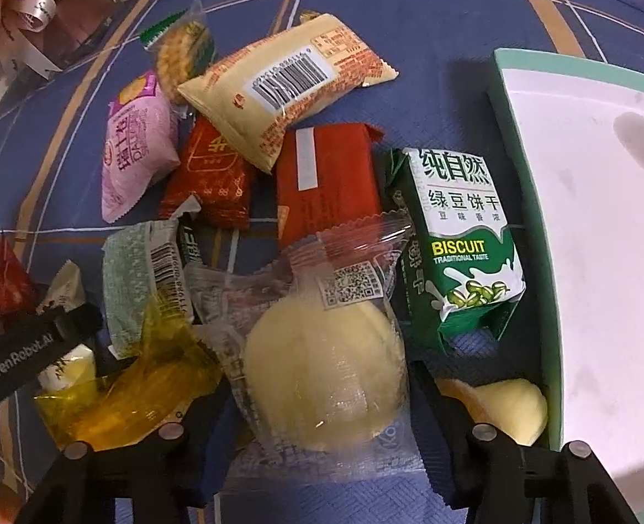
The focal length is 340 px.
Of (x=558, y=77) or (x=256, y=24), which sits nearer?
(x=558, y=77)

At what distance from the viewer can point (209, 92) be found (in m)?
0.137

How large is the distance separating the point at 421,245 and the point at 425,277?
0.035 feet

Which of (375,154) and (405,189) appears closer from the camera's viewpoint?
(405,189)

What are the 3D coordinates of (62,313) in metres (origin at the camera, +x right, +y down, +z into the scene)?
(-0.107, 0.020, 0.108)

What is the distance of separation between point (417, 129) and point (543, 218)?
0.268 feet

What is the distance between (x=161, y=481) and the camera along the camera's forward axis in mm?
53

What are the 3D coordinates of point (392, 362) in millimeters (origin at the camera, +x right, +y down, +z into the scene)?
(22, 32, 103)

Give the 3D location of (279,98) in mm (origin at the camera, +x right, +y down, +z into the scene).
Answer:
(-18, -70, 132)

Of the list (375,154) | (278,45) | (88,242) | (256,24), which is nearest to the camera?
(278,45)

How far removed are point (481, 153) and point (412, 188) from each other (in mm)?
68

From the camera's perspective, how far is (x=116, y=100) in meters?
0.174

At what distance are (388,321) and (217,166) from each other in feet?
0.381

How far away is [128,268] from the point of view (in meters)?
0.141

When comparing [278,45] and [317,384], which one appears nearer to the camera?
[317,384]

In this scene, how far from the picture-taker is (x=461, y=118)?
158mm

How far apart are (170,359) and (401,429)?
95 millimetres

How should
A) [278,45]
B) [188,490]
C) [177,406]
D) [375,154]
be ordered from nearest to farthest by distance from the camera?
[188,490] → [177,406] → [278,45] → [375,154]

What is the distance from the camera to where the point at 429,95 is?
16.6 cm

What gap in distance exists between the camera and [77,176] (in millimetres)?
214

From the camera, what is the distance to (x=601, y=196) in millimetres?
128

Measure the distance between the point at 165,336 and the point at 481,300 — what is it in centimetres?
12.5

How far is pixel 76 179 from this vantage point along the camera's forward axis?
21.4 centimetres
